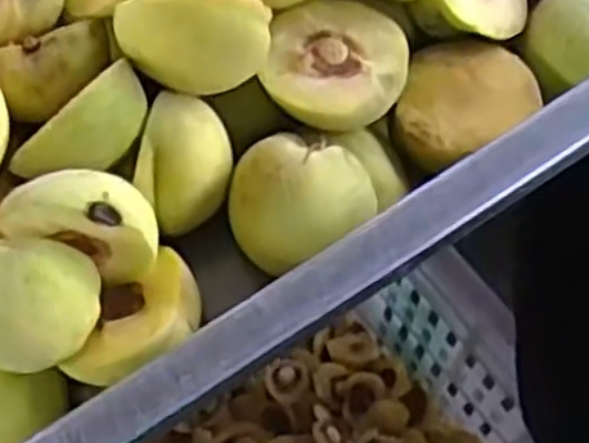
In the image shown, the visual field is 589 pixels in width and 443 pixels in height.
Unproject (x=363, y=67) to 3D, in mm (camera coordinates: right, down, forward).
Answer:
(27, -61, 376)

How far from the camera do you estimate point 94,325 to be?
0.334 meters

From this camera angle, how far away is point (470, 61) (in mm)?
408

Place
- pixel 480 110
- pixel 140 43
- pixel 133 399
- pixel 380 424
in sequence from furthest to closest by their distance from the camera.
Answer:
pixel 380 424 → pixel 480 110 → pixel 140 43 → pixel 133 399

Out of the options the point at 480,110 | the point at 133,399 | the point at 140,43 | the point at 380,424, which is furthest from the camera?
the point at 380,424

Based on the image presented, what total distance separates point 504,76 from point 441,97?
29mm

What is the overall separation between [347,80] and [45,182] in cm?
12.7

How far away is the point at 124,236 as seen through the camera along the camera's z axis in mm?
322

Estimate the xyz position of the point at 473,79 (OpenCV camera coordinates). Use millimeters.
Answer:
(76, -60, 403)

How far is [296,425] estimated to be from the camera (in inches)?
25.79

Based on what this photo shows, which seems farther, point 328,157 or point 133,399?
point 328,157

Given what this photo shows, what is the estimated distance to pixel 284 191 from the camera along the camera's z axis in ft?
1.151

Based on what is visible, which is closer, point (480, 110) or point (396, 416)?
point (480, 110)

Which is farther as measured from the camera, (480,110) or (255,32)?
(480,110)

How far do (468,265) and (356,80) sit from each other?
17.0 cm

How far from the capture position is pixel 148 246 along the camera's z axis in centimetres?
33.0

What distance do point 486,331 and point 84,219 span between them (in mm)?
271

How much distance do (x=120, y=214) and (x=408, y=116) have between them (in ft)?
0.450

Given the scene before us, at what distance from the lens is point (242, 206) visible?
361mm

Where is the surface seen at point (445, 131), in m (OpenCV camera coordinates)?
(0.062, -0.037, 0.391)

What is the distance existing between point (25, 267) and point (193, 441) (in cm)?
37.8

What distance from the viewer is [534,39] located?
416 mm

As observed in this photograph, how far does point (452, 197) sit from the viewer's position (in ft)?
1.134
